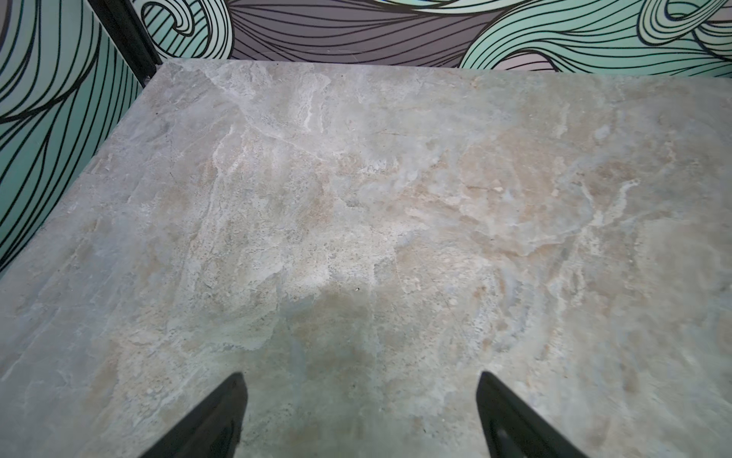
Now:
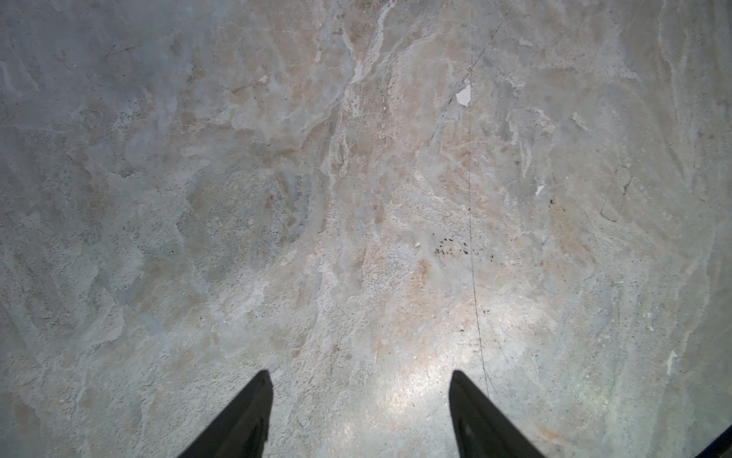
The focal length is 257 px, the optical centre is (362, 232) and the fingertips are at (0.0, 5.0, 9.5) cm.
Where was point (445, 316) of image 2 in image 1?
out of view
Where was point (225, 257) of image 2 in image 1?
[411, 326]
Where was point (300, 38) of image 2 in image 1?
[539, 175]
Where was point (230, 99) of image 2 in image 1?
[464, 191]
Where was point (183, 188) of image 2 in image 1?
[395, 237]
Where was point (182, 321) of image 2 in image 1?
[331, 376]
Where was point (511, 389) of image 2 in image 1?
out of view
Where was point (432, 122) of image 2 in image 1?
[700, 302]
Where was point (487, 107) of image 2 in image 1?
out of view
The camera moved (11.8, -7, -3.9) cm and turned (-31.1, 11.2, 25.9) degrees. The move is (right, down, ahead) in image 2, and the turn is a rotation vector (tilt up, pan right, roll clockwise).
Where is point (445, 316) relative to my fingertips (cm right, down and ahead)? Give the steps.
In image 1: out of view, so can't triangulate
Estimated depth ≈ 23.3 cm
Right of the camera ≈ 7.5 cm
Down from the camera ≈ 7.2 cm
Offset = (right, down, depth) - fingertips = (7.5, 7.2, 23.3) - (0.0, 5.0, 9.5) = (7.5, 2.2, 13.8) cm
If I closed now, would that point be between the fingertips? no
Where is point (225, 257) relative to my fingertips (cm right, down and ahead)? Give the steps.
In image 1: (411, 326)
Lens distortion: small
Without the rotation = (411, 326) rotated by (31.1, -11.2, -25.9) degrees = (363, 168)
Shift in x = 363 - 225 = 138 px
Pixels from centre = 363 - 362 = 1 px
Depth = (focal length * move right - pixels from centre * move ahead) / shift = (257 * 11.8 - 1 * (-3.9)) / 138 = (3032.6 - (-3.9)) / 138 = 3036.5 / 138 = 22.0 cm
Right of the camera = (x - centre x) * depth / focal length = (225 - 362) * 22.0 / 257 = -11.7 cm
Down from the camera = (y - centre y) * depth / focal length = (257 - 232) * 22.0 / 257 = 2.1 cm
Offset = (right, down, depth) - fingertips = (-11.7, 2.1, 22.0) - (0.0, 5.0, 9.5) = (-11.7, -2.9, 12.5) cm
If I closed now, would that point be between the fingertips? no
